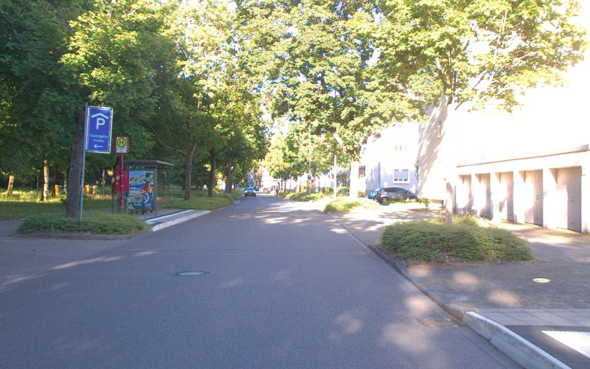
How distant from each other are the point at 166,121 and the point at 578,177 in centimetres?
3538

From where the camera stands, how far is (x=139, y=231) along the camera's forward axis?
21240mm

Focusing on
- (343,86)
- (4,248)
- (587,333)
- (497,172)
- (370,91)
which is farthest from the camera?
(370,91)

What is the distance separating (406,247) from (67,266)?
23.8ft

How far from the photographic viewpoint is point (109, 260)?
14.4m

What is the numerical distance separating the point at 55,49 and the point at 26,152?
22.4 ft

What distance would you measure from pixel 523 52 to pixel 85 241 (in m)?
12.9

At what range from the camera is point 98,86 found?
753 inches

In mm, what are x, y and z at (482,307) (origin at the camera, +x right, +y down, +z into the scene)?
(2522, 1580, 8379)

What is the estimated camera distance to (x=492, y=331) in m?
6.87

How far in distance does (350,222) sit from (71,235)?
40.9 feet

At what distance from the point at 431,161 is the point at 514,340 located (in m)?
40.9

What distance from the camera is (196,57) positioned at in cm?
3984

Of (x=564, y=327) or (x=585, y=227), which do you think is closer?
(x=564, y=327)

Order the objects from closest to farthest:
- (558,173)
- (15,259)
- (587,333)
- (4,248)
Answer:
(587,333)
(15,259)
(4,248)
(558,173)

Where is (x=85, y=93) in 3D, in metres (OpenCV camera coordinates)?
(-6.69, -2.76, 20.37)

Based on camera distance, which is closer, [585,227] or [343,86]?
[585,227]

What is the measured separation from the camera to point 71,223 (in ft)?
61.0

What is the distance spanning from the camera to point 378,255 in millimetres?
15199

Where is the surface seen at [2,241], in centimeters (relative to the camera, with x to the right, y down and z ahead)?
(-802, 148, 1754)

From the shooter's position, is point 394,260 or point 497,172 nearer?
point 394,260

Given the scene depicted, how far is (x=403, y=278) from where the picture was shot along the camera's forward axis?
11559 millimetres

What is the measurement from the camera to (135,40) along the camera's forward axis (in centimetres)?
1852
